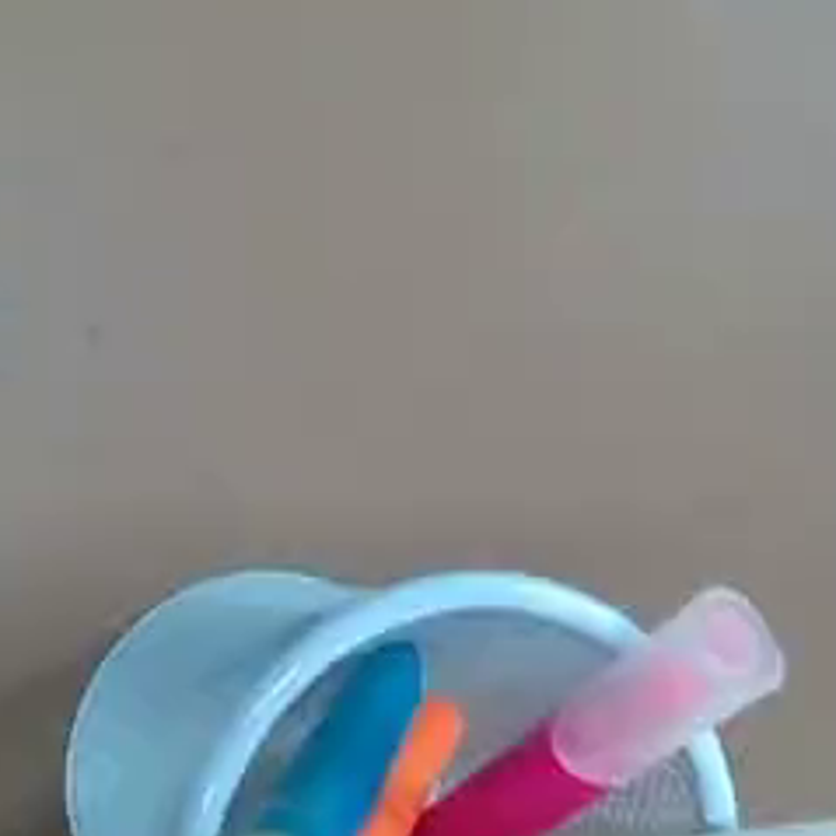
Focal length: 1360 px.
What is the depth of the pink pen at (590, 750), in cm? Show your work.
Real size ≈ 1.4 cm
Edge pixels: (561, 707), (614, 785)
Size in pixels = √((614 − 561)² + (785 − 707)²) = 94 px
Depth = focal length × real size / size in pixels = 1360 × 1.4 / 94 = 20.3 cm
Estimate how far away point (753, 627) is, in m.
0.194
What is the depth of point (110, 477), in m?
0.268
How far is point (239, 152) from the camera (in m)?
0.279
